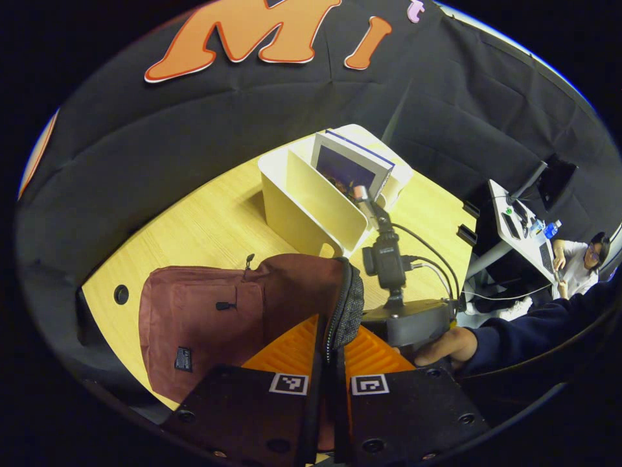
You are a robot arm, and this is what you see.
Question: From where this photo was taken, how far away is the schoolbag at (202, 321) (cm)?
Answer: Approx. 26.5 centimetres

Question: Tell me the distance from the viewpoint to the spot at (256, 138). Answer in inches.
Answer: Approx. 20.1 inches

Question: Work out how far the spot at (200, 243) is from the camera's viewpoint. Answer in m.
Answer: Approx. 0.428 metres

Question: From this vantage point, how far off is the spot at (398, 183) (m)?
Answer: Approx. 0.450 metres

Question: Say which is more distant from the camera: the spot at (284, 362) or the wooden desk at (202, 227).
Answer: The wooden desk at (202, 227)

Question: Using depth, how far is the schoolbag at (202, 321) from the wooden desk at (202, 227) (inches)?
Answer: Approx. 10.6 inches

